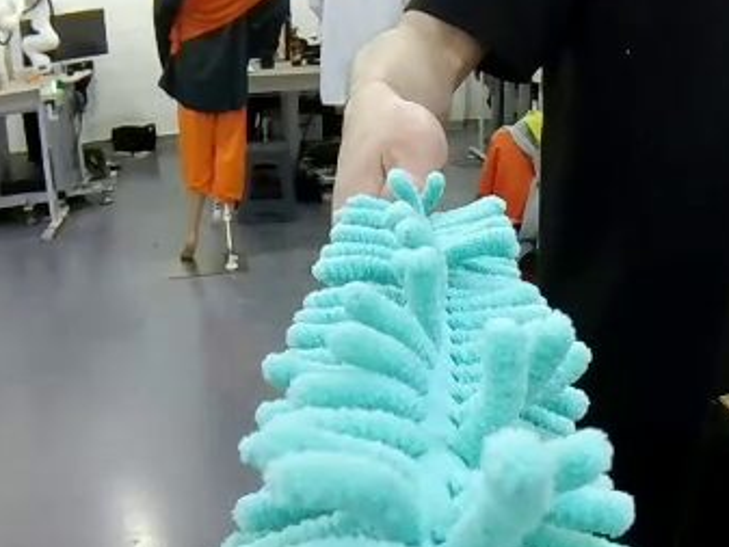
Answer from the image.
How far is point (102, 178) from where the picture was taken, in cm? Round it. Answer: 481cm.
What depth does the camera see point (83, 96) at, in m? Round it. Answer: 4.85m.
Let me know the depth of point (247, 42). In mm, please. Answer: 3205mm.
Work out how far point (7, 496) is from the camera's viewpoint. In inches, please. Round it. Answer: 78in.
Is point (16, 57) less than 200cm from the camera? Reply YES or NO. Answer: NO.
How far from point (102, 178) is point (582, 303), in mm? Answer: 4606mm.
